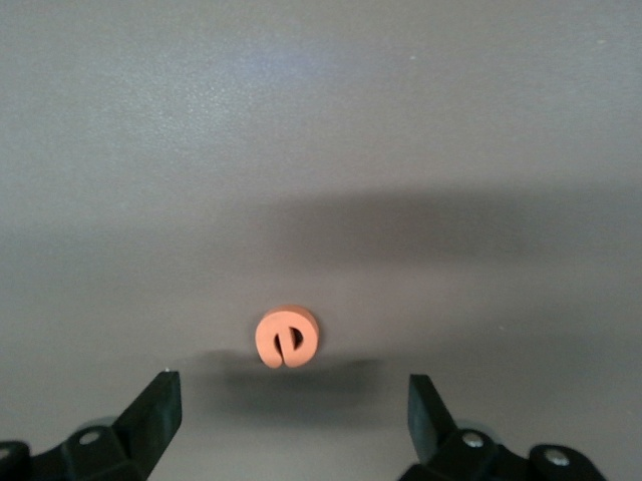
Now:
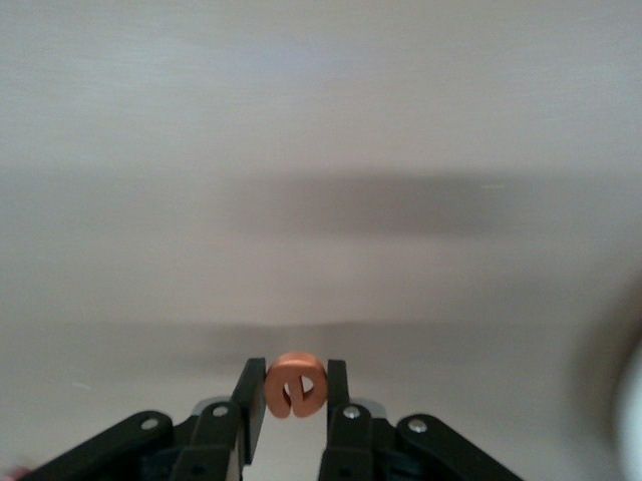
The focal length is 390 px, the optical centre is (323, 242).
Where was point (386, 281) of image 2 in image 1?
[564, 199]
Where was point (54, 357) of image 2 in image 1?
[144, 339]
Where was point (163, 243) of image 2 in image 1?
[273, 175]
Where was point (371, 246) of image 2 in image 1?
[542, 152]
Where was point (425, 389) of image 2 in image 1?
[623, 348]
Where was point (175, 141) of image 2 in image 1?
[285, 41]
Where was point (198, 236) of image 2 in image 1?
[317, 163]
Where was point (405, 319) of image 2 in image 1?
[592, 250]
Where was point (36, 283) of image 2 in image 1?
[121, 244]
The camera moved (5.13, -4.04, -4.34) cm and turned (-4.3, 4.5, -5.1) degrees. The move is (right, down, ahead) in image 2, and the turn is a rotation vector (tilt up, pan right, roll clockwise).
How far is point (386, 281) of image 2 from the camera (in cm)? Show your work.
Match in image 1: (564, 199)
Lens distortion: small
Corrected for the turn = (564, 199) rotated by (4.3, -4.5, 5.1) degrees = (529, 191)
Disparity in x = 529 − 386 = 143 px
Pixels from centre = 529 − 323 = 206 px
Depth = (focal length × move right − pixels from centre × move ahead) / disparity = (390 × 5.13 − 206 × (-4.34)) / 143 = (2000.7 − (-894.04)) / 143 = 2894.74 / 143 = 20.2 cm
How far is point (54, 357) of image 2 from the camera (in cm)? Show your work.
Match in image 1: (144, 339)
Lens distortion: small
Corrected for the turn = (144, 339) rotated by (4.3, -4.5, 5.1) degrees = (101, 294)
Disparity in y = 294 − 357 = -63 px
Pixels from centre = 294 − 242 = 52 px
Depth = (focal length × move down − pixels from centre × move ahead) / disparity = (390 × (-4.04) − 52 × (-4.34)) / (-63) = (-1575.6 − (-225.68)) / (-63) = -1349.92 / (-63) = 21.4 cm
